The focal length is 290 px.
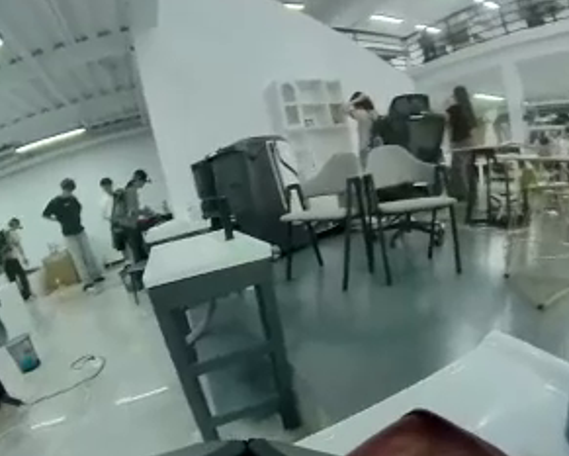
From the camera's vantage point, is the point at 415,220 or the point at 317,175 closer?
the point at 317,175

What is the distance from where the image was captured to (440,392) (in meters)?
0.244

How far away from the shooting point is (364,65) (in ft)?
14.160

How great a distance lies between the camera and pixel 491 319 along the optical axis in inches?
44.74

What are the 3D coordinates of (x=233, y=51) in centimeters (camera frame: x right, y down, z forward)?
(-56.0, -211.9, 339.2)

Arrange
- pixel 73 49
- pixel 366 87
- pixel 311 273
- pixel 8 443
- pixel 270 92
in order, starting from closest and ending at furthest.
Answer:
pixel 8 443 → pixel 311 273 → pixel 73 49 → pixel 270 92 → pixel 366 87

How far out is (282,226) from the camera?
2.596 m

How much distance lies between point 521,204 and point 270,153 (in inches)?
95.78

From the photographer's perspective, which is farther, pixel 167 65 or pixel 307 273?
pixel 167 65

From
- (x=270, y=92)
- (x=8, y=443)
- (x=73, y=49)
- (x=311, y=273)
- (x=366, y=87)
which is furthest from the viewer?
(x=366, y=87)

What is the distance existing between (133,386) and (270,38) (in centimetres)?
407.7

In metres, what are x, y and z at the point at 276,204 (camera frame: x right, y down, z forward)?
(-0.066, -0.203, 2.570)

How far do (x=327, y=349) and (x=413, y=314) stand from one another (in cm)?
47.5

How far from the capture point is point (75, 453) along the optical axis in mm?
928

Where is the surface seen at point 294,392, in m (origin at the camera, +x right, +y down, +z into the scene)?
(0.049, 0.640, 1.044)

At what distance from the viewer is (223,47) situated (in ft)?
10.901

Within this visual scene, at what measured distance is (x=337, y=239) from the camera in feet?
9.502

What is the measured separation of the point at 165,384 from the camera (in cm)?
144.2

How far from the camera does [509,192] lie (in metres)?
2.420

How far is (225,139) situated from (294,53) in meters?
1.583

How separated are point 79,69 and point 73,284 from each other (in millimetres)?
3479

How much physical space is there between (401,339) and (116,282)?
13.572 ft
